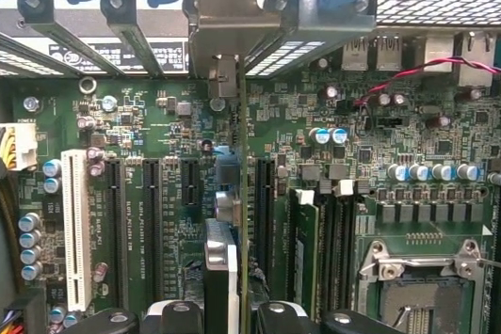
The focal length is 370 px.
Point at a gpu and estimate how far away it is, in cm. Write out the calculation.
Location: (222, 283)
Opposite edges: (204, 299), (238, 298)
Size in the image = √((238 - 204)² + (299 - 298)²) = 34 px
Actual size ≈ 1.2 cm
Depth = focal length × actual size / size in the image = 370 × 1.2 / 34 = 13.1 cm
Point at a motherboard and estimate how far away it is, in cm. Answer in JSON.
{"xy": [139, 114], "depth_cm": 20.2}
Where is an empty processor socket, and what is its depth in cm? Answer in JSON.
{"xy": [416, 295], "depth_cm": 21.6}
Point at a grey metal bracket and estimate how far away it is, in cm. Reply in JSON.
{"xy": [220, 23], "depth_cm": 9.3}
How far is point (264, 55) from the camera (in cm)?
13.0
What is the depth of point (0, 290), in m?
0.198
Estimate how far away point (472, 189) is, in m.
0.212
